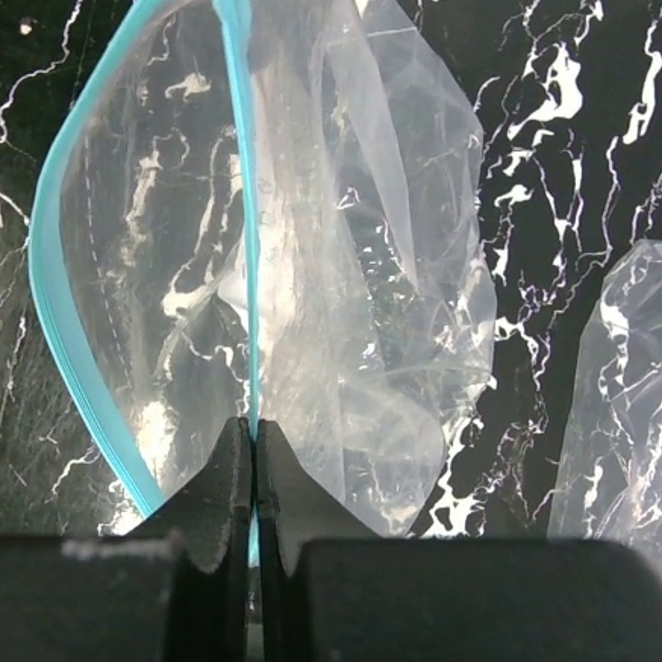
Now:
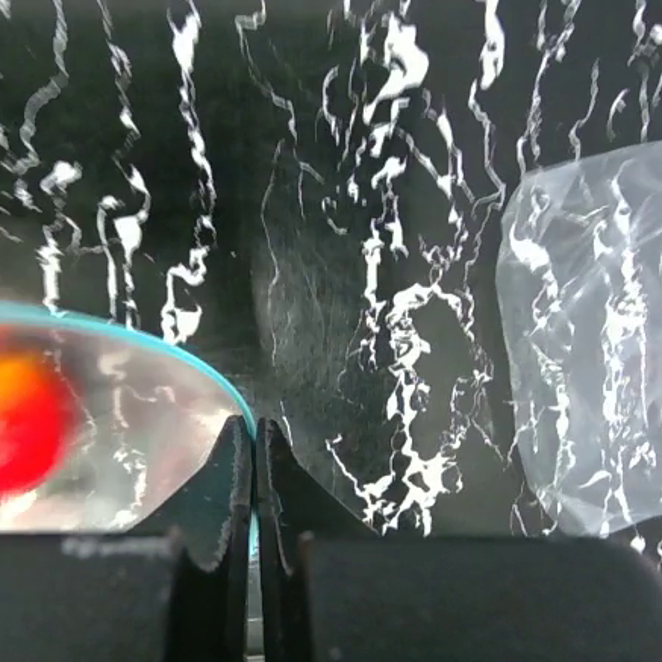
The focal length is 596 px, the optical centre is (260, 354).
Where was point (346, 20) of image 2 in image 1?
[521, 33]
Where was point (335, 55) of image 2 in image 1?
[500, 64]
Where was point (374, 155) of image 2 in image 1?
[506, 175]
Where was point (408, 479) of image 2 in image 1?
[435, 512]
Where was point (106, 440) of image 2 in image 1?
[145, 387]
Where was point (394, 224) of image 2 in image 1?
[502, 251]
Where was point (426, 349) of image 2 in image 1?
[493, 385]
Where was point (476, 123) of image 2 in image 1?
[607, 176]
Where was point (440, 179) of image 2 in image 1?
[557, 221]
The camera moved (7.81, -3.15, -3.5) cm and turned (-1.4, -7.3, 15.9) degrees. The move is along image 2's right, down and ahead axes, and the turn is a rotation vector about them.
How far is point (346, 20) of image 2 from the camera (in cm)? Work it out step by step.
Same point in image 1: (521, 33)
Lens distortion: small
Without the rotation = (521, 33) rotated by (1.4, 7.3, -15.9) degrees = (511, -80)
Shift in x = 511 − 346 = 165 px
Pixels from centre = 511 − 260 = 251 px
Depth = (focal length × move right − pixels from centre × move ahead) / shift = (596 × 7.81 − 251 × (-3.5)) / 165 = (4654.76 − (-878.5)) / 165 = 5533.26 / 165 = 33.5 cm
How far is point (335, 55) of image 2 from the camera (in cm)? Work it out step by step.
Same point in image 1: (500, 64)
Lens distortion: small
Without the rotation = (500, 64) rotated by (1.4, 7.3, -15.9) degrees = (497, -40)
Shift in x = 497 − 335 = 162 px
Pixels from centre = 497 − 260 = 237 px
Depth = (focal length × move right − pixels from centre × move ahead) / shift = (596 × 7.81 − 237 × (-3.5)) / 162 = (4654.76 − (-829.5)) / 162 = 5484.26 / 162 = 33.9 cm
